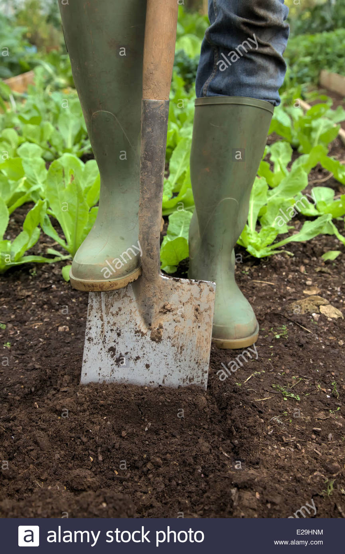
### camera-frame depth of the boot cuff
41.4 inches.

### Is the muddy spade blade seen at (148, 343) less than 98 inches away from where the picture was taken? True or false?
True.

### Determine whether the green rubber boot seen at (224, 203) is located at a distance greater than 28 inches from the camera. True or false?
True.

